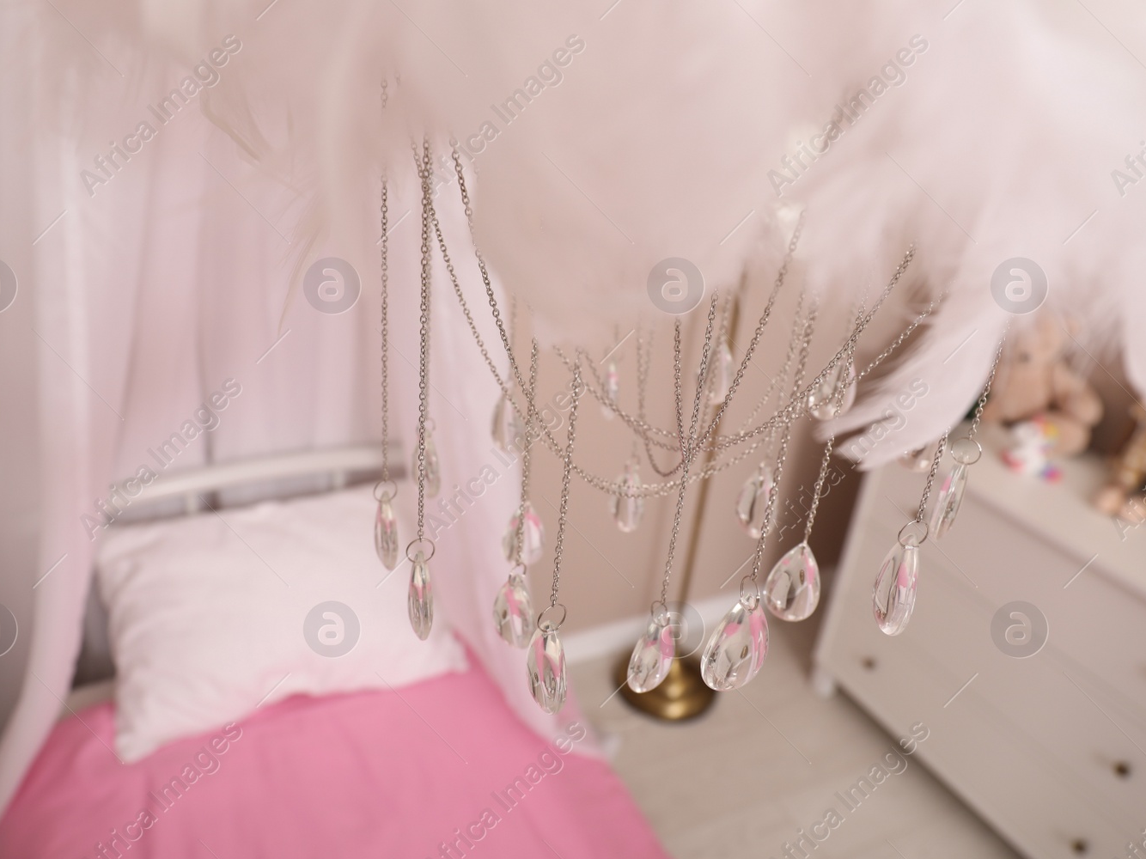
- Width of the crystal pendant at (x=896, y=588) please.
A. 1.3 inches
B. 0.7 inches
- B
- I'm curious how wide the teardrop crystal at (x=735, y=648) is.
A. 0.2 inches
B. 0.1 inches
C. 0.4 inches
D. 0.9 inches
- D
- I'd like the real length of the teardrop crystal at (x=735, y=648), please.
A. 8.0 inches
B. 4.7 inches
C. 1.6 inches
D. 2.7 inches
- C
- The crystal pendant at (x=896, y=588) length?
A. 1.0 inches
B. 1.5 inches
C. 0.6 inches
- B
